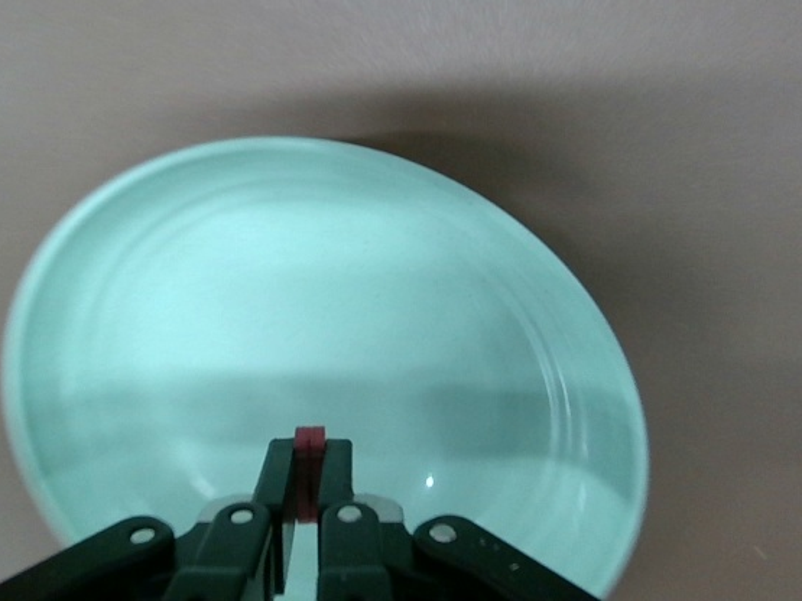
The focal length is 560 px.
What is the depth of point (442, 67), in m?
0.153
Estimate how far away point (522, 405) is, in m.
0.172
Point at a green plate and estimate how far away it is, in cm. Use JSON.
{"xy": [166, 283], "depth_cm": 18.0}
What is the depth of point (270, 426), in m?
0.192
